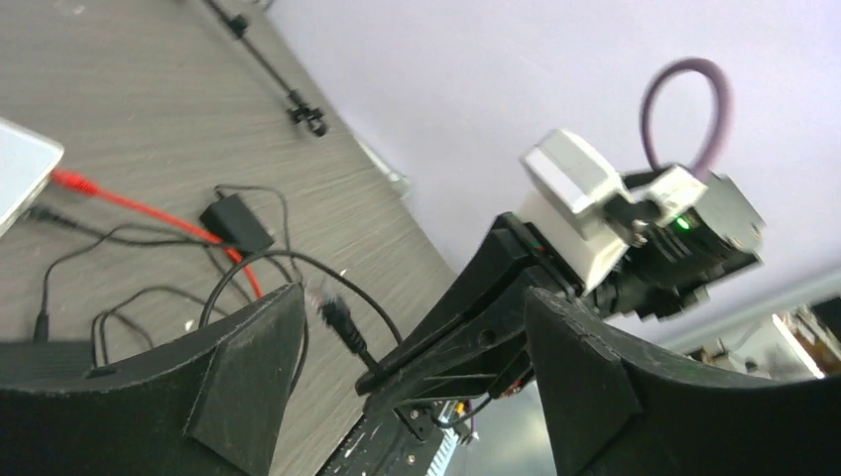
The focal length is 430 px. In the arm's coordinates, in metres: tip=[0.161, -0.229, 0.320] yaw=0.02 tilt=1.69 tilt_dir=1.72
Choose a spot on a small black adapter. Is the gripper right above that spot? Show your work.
Small black adapter: pixel (229, 218)
Where the gripper would land: below the picture
Offset right in the picture ≈ -0.025 m
Offset up in the picture ≈ 0.276 m
Picture right, in the arm's axes = (cos(yaw), sin(yaw)) = (cos(0.02), sin(0.02)) = (1.000, 0.020)
Picture up, in the arm's axes = (-sin(yaw), cos(yaw)) = (-0.020, 1.000)
Move = offset right × picture right + offset up × picture up = -0.025 × (1.000, 0.020) + 0.276 × (-0.020, 1.000) = (-0.031, 0.276) m
New position = tip + move = (0.161, -0.229) + (-0.031, 0.276) = (0.130, 0.047) m
Distance to move = √((-0.031)² + 0.276²) = 0.278 m
Lined up (within 0.02 m)? 0.278 ≥ 0.02, so no
